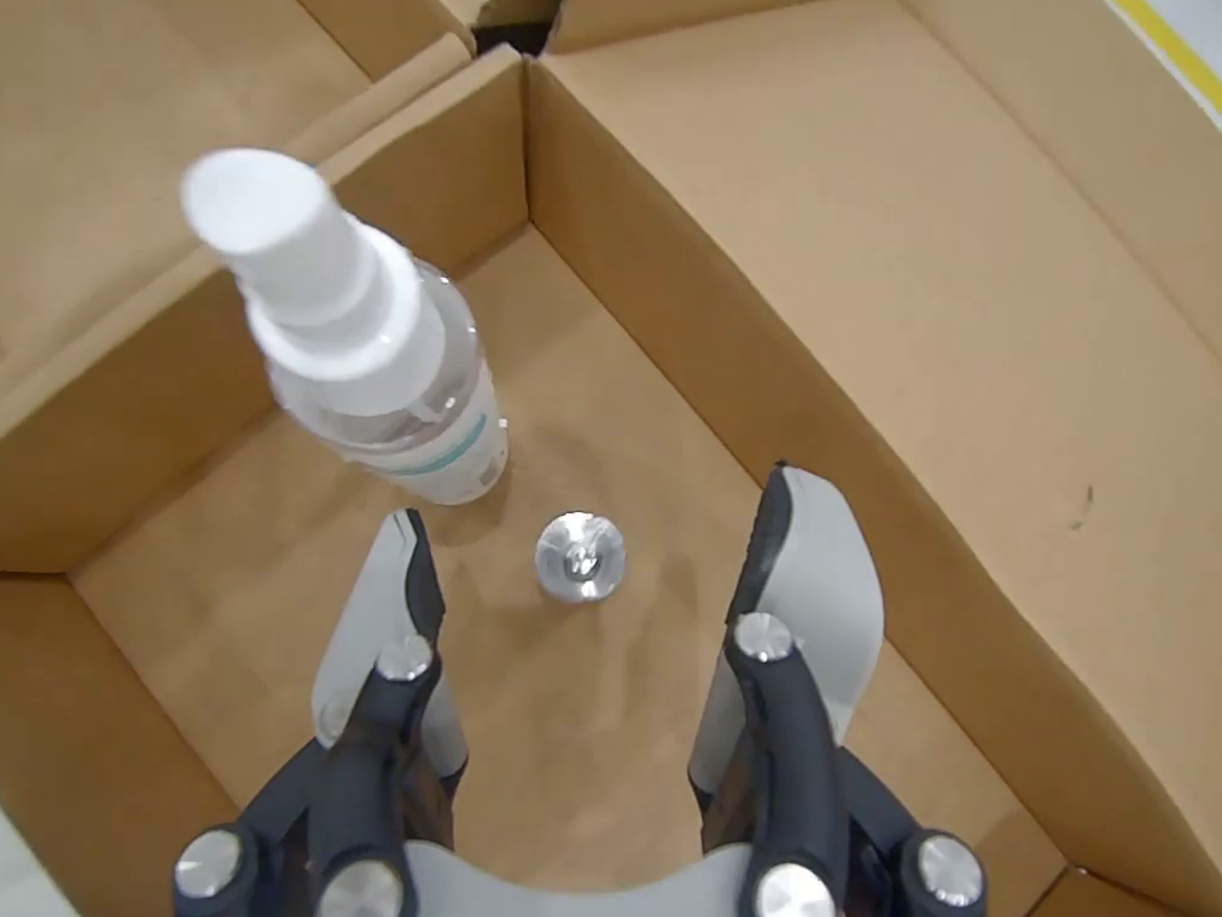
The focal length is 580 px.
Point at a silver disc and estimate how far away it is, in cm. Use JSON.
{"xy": [582, 555], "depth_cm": 19.7}
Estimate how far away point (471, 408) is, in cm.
12.0
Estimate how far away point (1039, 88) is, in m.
0.228
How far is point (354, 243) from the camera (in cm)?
7.5
